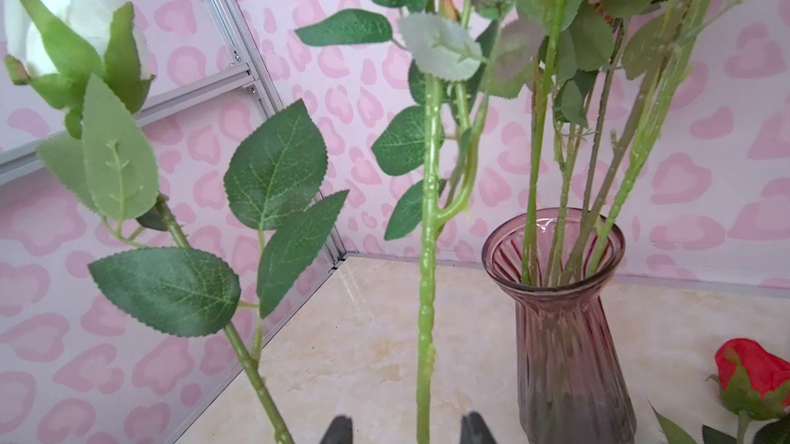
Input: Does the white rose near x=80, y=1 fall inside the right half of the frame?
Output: No
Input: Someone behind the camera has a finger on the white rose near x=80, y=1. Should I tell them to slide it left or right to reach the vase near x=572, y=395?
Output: Right
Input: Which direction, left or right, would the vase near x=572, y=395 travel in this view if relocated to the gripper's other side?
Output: Left
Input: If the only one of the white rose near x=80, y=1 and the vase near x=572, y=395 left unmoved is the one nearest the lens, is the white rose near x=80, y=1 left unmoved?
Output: Yes
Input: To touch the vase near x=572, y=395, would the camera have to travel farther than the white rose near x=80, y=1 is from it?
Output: Yes
